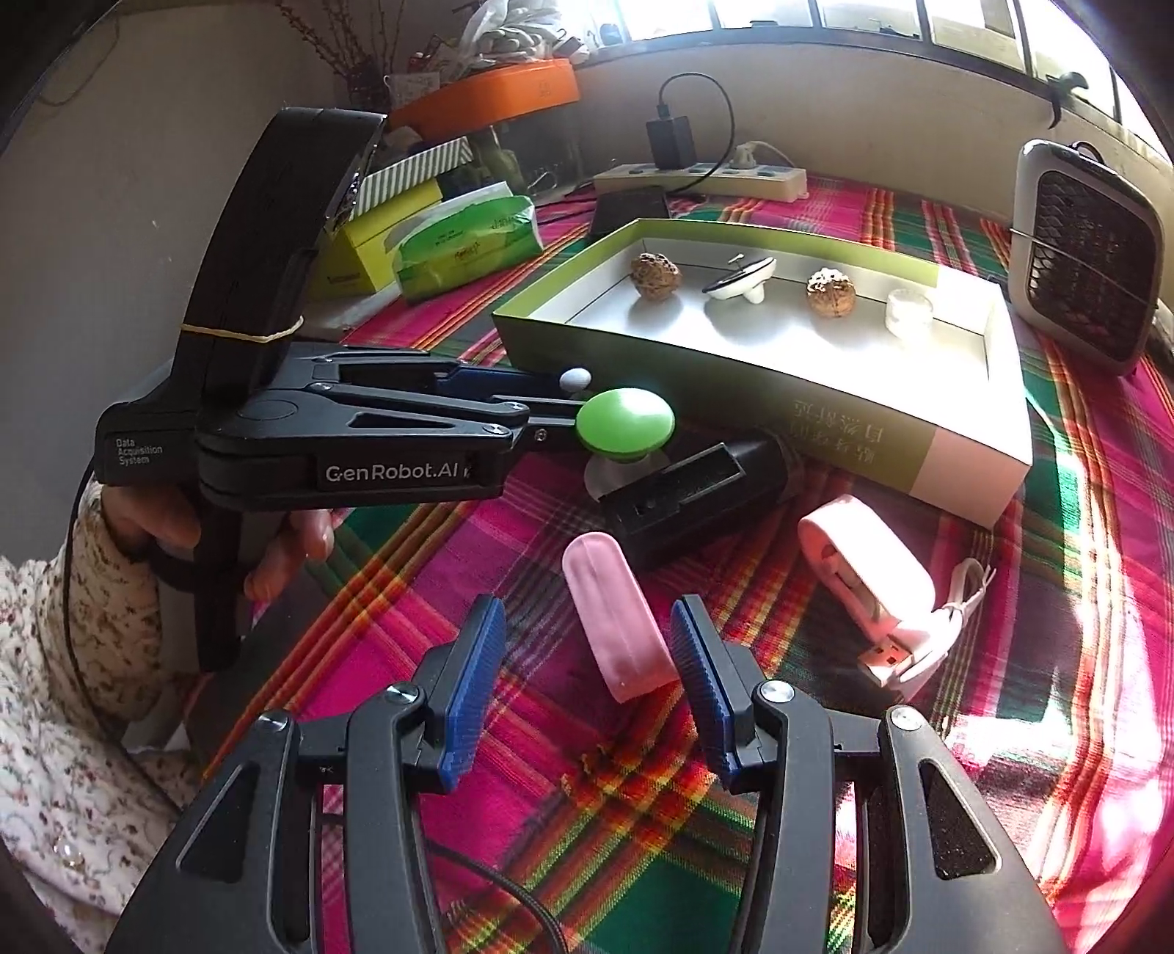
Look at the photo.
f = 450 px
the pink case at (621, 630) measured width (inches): 0.7
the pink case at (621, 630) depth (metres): 0.107
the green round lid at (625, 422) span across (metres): 0.033
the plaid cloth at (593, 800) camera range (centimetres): 10.2
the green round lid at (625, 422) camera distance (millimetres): 146
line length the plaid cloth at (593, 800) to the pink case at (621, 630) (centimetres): 5.0
